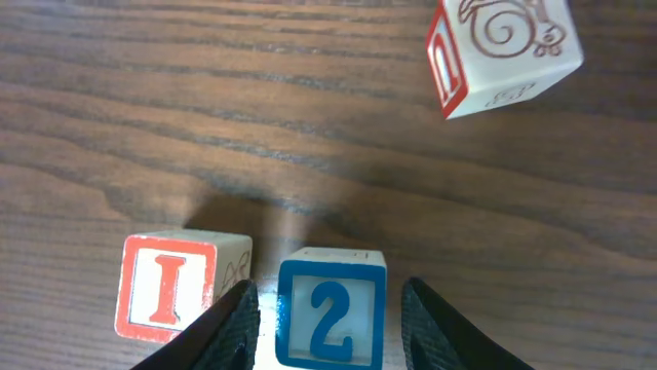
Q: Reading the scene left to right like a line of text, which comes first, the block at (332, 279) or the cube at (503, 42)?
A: the block
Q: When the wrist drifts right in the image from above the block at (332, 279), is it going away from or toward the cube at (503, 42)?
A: toward
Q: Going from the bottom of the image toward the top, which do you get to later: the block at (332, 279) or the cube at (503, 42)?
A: the cube
